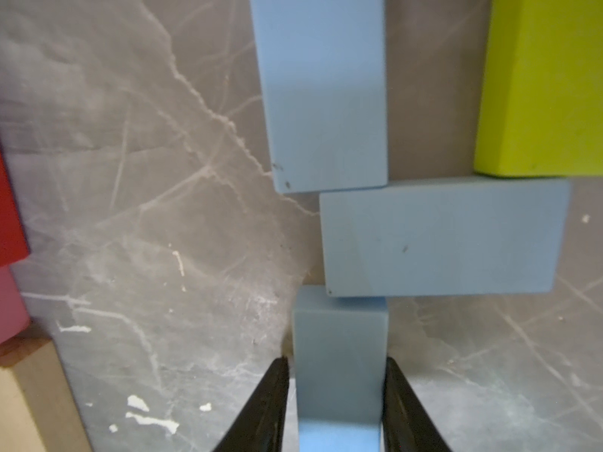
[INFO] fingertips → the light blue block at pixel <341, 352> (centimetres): 2.5
